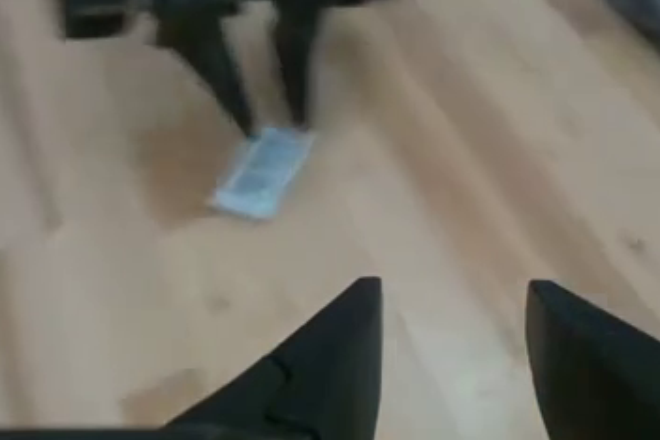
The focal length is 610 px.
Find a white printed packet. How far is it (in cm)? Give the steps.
Position in the image: (249, 196)
Opposite edges: (237, 157), (290, 185)
Size in the image = sqrt((290 - 237)^2 + (185 - 157)^2) = 60 px
Actual size ≈ 3.6 cm
Depth = focal length * actual size / size in the image = 610 * 3.6 / 60 = 36.6 cm
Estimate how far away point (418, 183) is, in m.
0.358
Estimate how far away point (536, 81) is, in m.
0.407
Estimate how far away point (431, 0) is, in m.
0.439
